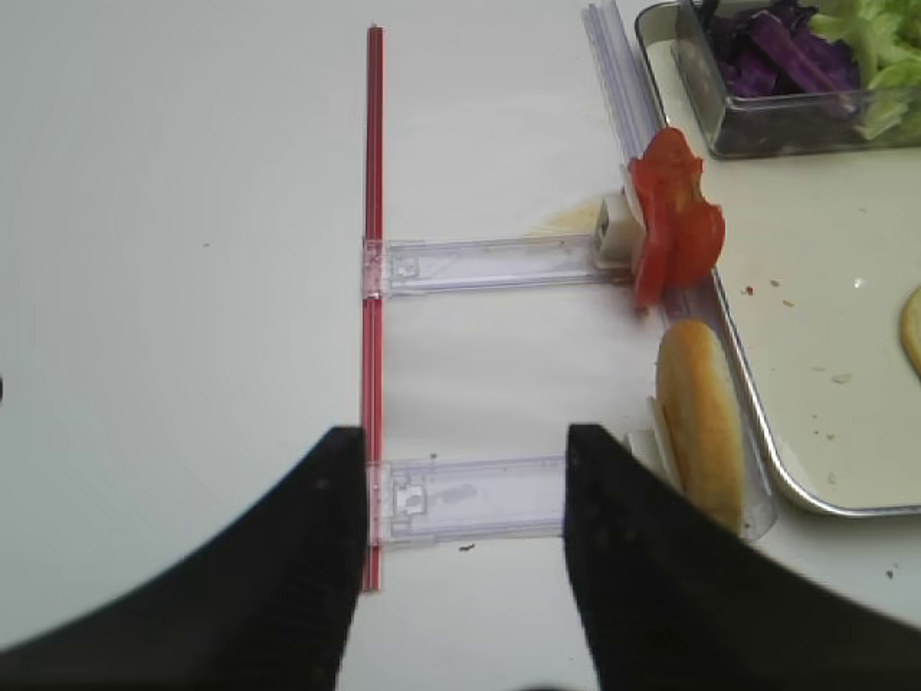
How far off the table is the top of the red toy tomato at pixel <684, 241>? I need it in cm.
approximately 5.7 centimetres
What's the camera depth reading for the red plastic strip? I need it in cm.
approximately 35.9 centimetres
